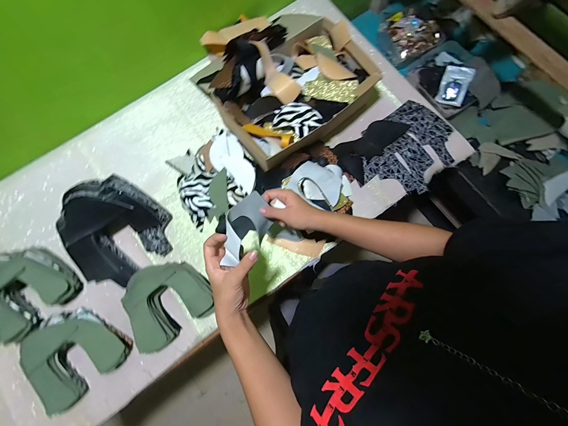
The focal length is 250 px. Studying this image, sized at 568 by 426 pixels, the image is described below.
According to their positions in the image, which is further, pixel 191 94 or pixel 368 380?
pixel 191 94

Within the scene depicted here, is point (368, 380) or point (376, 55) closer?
point (368, 380)

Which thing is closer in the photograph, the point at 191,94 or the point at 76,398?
the point at 76,398

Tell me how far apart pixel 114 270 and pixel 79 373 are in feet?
0.714

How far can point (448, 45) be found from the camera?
2.476 feet

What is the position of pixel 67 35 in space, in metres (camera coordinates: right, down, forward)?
(-0.427, -0.351, 0.499)

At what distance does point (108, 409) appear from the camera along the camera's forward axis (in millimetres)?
511

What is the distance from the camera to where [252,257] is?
1.173ft

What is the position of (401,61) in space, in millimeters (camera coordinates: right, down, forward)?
(361, -466, 774)

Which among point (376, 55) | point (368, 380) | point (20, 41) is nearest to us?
point (368, 380)

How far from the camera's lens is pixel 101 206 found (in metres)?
0.510

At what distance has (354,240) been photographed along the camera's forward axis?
1.379ft

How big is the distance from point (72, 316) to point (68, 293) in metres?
0.048

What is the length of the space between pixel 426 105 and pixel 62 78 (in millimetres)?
822

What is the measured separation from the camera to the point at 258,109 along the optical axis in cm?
63.6

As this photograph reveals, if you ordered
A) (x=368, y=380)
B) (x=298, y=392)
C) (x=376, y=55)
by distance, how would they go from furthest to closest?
(x=376, y=55)
(x=298, y=392)
(x=368, y=380)

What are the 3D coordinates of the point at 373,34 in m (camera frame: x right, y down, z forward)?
(0.316, -0.633, 0.897)

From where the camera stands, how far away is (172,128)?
65.0cm

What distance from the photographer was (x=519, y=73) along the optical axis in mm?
775

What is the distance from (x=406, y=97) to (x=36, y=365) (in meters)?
0.994

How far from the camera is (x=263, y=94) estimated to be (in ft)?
1.839

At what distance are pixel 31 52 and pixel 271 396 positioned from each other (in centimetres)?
72.6

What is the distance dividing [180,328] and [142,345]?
0.072 m
